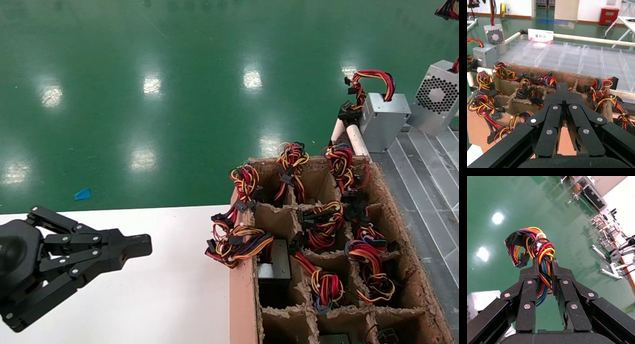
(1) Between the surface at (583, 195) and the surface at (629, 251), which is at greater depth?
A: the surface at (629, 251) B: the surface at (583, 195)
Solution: B
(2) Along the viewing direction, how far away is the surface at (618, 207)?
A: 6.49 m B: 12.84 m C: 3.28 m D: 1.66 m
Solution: A
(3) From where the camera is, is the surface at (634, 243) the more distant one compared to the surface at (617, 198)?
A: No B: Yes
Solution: A
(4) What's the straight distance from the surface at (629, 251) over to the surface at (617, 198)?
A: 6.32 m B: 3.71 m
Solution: B
